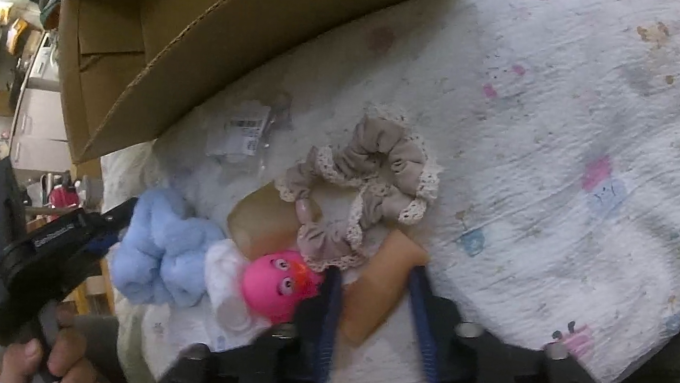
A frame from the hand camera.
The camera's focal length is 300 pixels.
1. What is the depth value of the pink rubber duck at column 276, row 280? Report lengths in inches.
approx. 5in
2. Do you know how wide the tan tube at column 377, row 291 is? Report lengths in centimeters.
approx. 2cm
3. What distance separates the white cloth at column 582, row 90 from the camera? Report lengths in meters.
approx. 0.09m
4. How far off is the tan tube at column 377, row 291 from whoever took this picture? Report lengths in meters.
approx. 0.12m
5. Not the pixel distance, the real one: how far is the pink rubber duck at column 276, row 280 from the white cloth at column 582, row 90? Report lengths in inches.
approx. 6in
